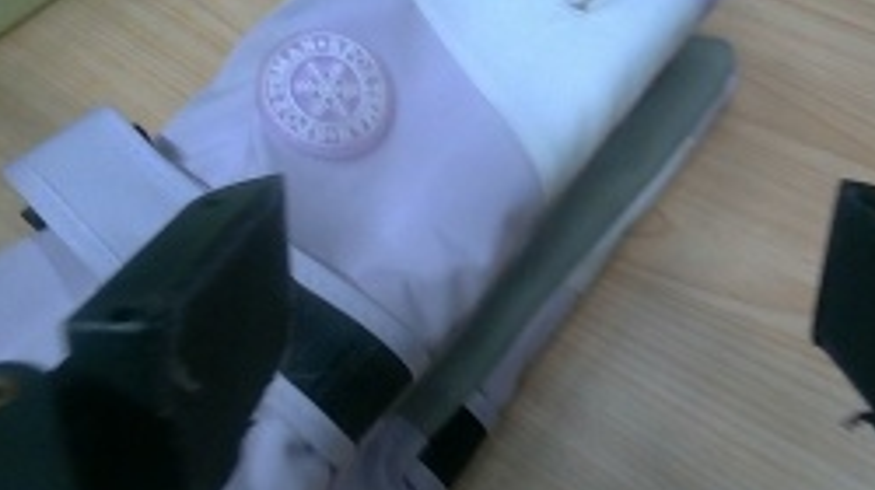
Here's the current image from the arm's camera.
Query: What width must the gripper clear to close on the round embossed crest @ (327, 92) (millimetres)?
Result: approximately 30 mm
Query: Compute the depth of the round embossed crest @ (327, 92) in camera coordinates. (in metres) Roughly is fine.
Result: approximately 0.17 m
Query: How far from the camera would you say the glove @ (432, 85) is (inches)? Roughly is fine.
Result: approximately 7 in
